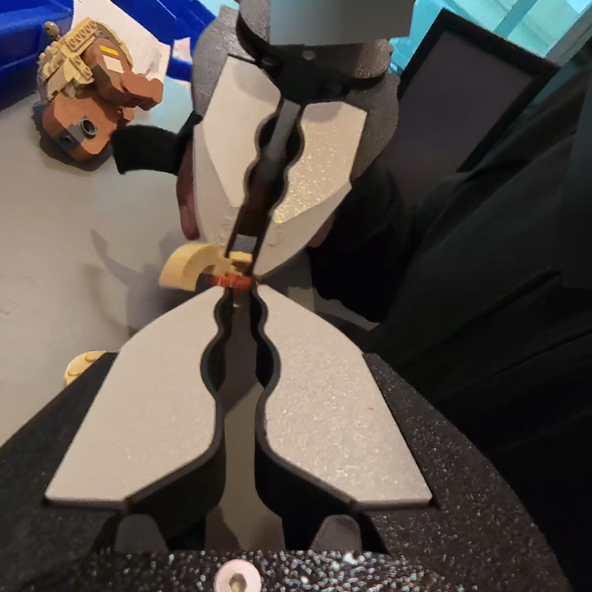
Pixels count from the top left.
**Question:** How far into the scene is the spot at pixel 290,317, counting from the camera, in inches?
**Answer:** about 4.3 in

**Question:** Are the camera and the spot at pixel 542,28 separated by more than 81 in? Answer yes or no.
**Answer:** yes

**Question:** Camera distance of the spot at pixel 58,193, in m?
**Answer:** about 0.239 m

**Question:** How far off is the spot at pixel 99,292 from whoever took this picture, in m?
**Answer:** about 0.204 m

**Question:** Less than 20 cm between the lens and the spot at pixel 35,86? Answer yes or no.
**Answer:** no

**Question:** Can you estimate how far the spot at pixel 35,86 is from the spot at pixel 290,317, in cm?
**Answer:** about 35.0 cm

